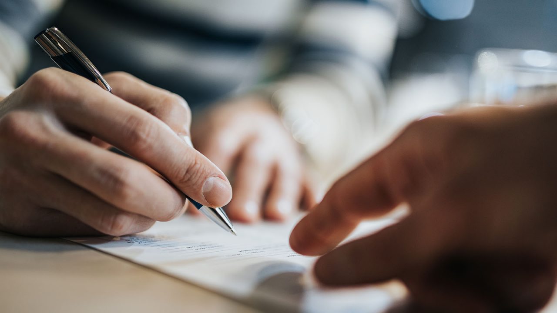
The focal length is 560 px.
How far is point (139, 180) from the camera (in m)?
0.234
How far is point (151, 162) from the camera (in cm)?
24.2
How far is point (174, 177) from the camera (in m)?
0.243
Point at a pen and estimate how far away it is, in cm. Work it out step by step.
Pixel: (93, 74)
Endpoints: (45, 31), (235, 234)
Span in pixels = √((235 − 45)² + (234 − 31)²) = 278 px
True span ≈ 12.5 cm
Depth = focal length × true span / span in pixels = 560 × 12.5 / 278 = 25.2 cm
